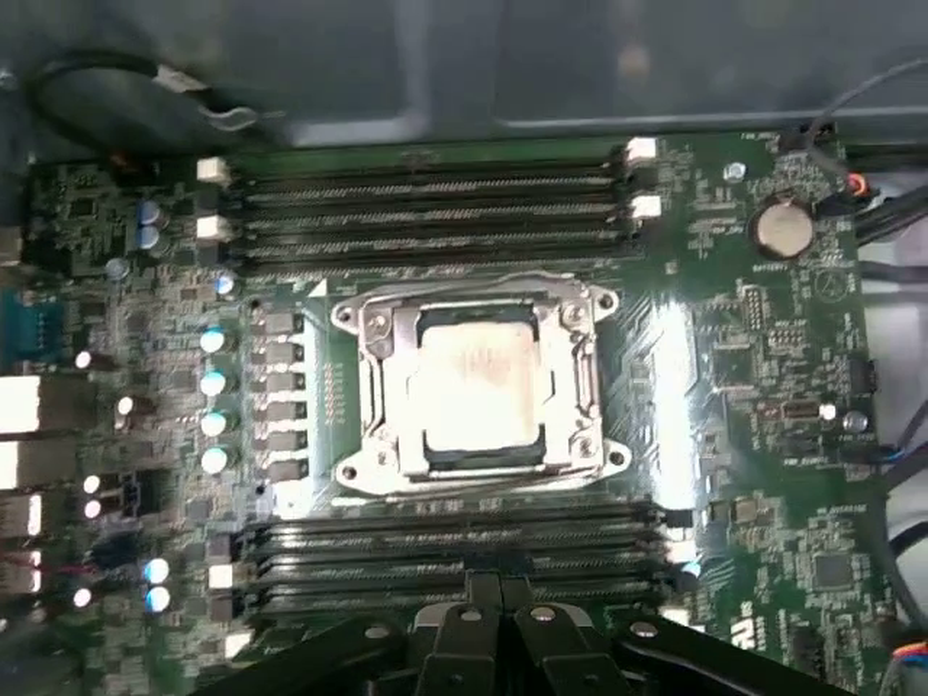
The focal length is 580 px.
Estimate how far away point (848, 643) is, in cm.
20.2
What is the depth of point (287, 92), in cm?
18.5
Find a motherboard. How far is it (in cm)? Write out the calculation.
Location: (313, 384)
Endpoints: (11, 415), (872, 412)
Apparent size = √((872 - 11)² + (415 - 412)²) = 861 px
Real size ≈ 29.1 cm
Depth = focal length · real size / apparent size = 580 · 29.1 / 861 = 19.6 cm
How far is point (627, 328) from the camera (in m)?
0.210
